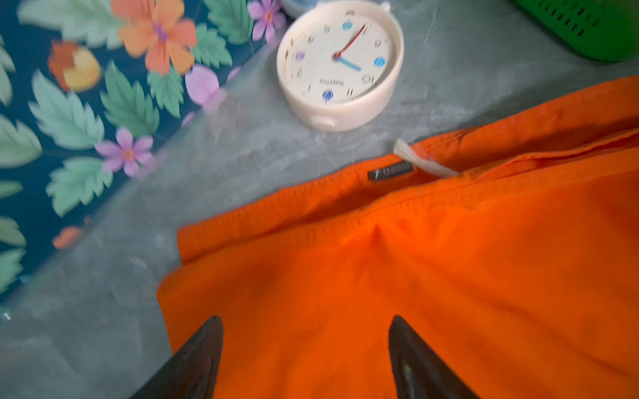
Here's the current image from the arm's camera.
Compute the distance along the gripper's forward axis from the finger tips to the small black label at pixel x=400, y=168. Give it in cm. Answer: 13.5 centimetres.
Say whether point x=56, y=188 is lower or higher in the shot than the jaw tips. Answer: Higher.
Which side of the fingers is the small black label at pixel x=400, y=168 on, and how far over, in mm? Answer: 90 millimetres right.
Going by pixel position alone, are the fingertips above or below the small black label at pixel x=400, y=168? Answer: Below.
